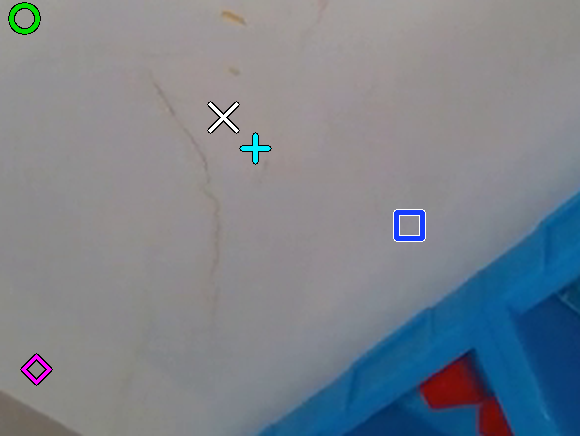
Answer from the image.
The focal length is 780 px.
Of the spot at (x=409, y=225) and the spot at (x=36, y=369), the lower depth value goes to the spot at (x=409, y=225).
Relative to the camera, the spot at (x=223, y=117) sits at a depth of 410 millimeters.
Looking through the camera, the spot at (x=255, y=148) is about 418 millimeters away.
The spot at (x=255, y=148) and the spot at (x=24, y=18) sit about 136 millimeters from each other.
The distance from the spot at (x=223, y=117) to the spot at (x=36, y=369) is 278 millimeters.
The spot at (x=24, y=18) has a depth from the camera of 396 millimeters.
